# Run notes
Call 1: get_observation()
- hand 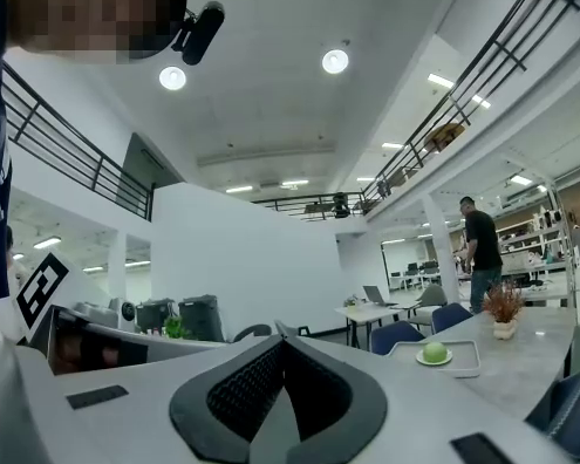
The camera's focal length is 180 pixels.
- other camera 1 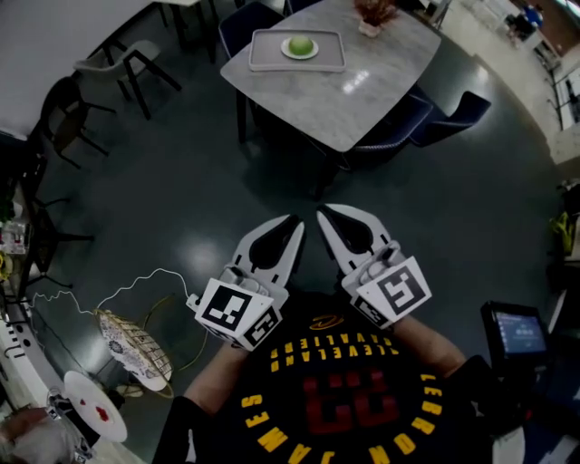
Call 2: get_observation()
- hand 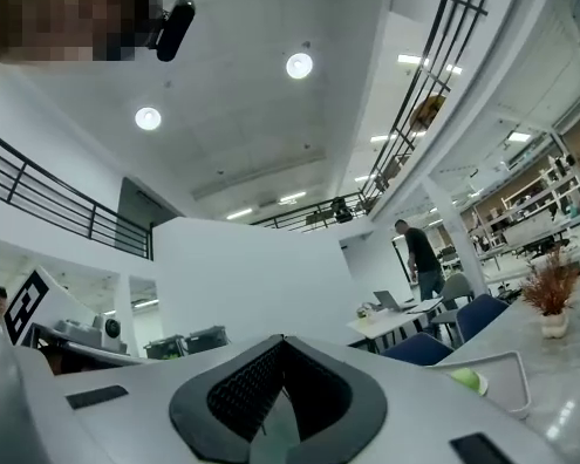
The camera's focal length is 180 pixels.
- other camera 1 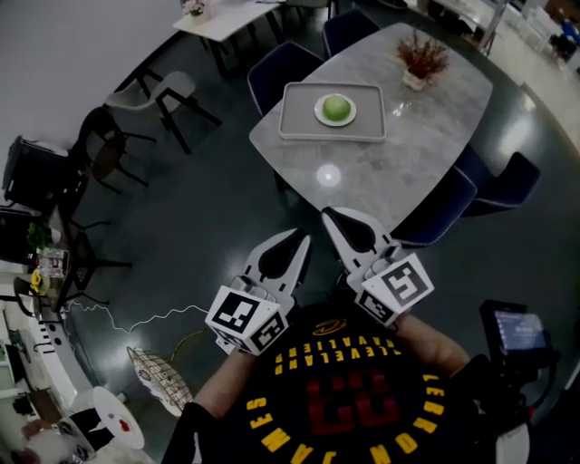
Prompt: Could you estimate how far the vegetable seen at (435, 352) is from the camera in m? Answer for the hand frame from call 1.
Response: approximately 0.50m

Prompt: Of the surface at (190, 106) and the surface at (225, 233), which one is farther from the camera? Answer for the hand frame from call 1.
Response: the surface at (190, 106)

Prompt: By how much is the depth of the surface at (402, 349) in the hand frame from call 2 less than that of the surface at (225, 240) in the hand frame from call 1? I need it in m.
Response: 2.60m

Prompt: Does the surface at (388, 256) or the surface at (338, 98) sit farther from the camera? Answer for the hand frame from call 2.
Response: the surface at (388, 256)

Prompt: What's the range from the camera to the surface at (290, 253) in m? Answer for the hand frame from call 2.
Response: approximately 3.18m

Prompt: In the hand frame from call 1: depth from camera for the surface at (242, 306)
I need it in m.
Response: approximately 2.89m

